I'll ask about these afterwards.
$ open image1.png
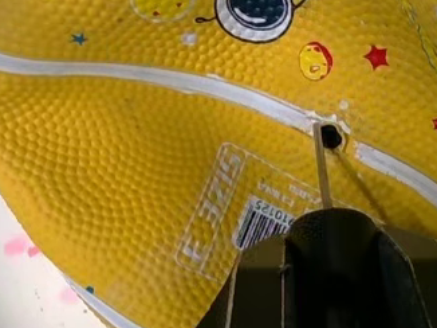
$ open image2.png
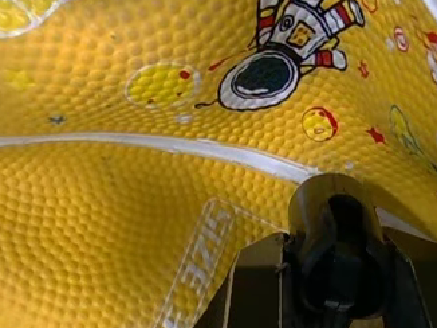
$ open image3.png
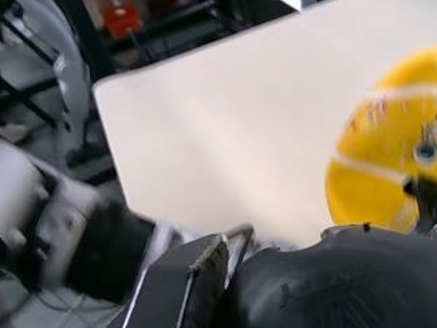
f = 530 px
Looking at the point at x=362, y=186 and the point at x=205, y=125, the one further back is the point at x=205, y=125.
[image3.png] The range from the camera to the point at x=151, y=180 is 0.577 m.
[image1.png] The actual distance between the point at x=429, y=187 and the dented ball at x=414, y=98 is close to 0.018 m.
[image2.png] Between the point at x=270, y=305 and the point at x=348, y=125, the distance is 0.044 m.
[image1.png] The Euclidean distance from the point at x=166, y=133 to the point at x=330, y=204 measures 0.043 m.
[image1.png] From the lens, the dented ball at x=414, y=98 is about 0.103 m away.
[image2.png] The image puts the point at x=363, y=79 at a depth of 0.088 m.
